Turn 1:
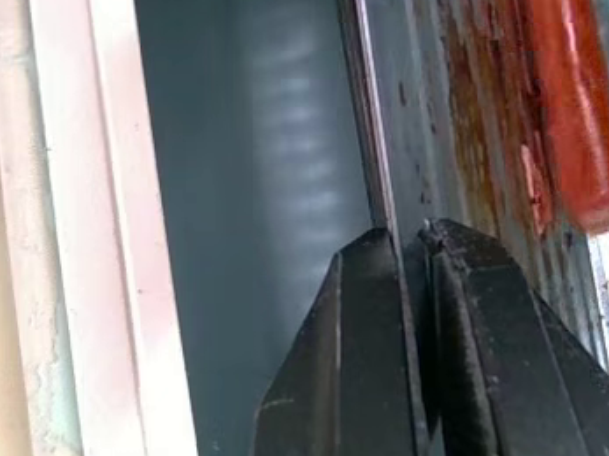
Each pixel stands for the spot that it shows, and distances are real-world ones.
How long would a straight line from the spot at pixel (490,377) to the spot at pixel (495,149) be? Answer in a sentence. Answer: Between the spot at pixel (490,377) and the spot at pixel (495,149), the distance is 8.5 centimetres.
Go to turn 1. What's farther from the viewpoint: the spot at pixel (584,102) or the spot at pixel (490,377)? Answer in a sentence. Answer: Between the spot at pixel (584,102) and the spot at pixel (490,377), the greater distance from the camera belongs to the spot at pixel (584,102).
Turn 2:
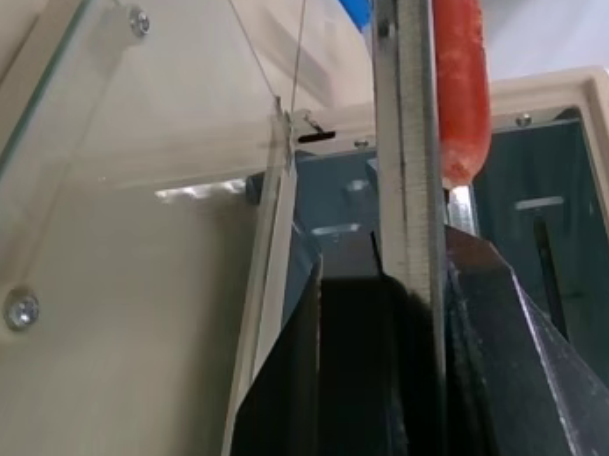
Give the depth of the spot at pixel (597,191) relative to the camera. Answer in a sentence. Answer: The camera sees the spot at pixel (597,191) at a depth of 28.6 centimetres.
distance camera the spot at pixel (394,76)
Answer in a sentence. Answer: The spot at pixel (394,76) appears at a camera distance of 7.4 centimetres.
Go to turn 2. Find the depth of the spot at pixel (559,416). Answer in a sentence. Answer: The spot at pixel (559,416) is at a depth of 5.9 centimetres.
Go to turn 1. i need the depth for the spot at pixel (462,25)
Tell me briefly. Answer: The depth of the spot at pixel (462,25) is 13.1 centimetres.
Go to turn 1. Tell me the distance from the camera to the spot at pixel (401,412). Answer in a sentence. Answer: The spot at pixel (401,412) appears at a camera distance of 6.3 centimetres.
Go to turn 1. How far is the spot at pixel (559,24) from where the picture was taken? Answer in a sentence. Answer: The distance from the camera to the spot at pixel (559,24) is 18.9 centimetres.
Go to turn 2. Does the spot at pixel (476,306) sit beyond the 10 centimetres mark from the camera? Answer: no
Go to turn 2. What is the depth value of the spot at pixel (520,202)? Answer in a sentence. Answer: The estimated depth of the spot at pixel (520,202) from the camera is 36.3 centimetres.
